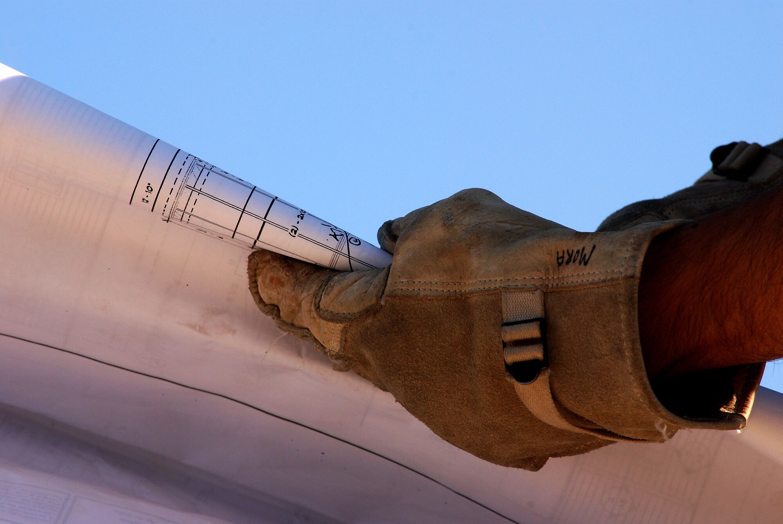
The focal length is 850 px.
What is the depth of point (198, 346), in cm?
50.5
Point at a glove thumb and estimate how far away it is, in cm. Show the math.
Pixel: (311, 296)
Edges: (249, 282), (374, 307)
Span in pixels = sqrt((374 - 249)**2 + (307 - 282)**2) = 127 px
Physical span ~ 7.1 cm
Distance = focal length * physical span / span in pixels = 850 * 7.1 / 127 = 47.5 cm
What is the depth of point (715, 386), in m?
0.365
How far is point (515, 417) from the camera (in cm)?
38.0
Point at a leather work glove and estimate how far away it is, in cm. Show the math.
Pixel: (491, 330)
Edges: (248, 267), (745, 397)
Span in pixels = sqrt((745 - 248)**2 + (397 - 267)**2) = 514 px
Physical span ~ 23.0 cm
Distance = focal length * physical span / span in pixels = 850 * 23.0 / 514 = 38.0 cm
